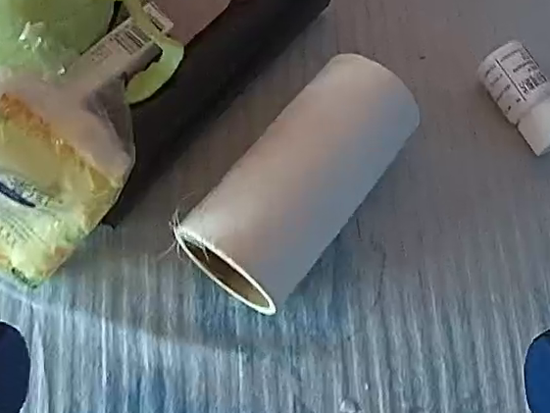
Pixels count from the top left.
1. If you stood in front of the camera facing into its lens, which hand would be on the side of the yellow packet near x=27, y=169: right or left?
Right.
2. Looking through the camera, which side of the white roll does the small bottle near x=526, y=97 not sit on, right or left?
Left.
3. After turning the image a quarter turn clockwise, would the yellow packet near x=27, y=169 sit below or above the black tube?
Above.
4. Cropping steadily from the left border, which object starts losing pixels first: the black tube or the small bottle near x=526, y=97?
The black tube.
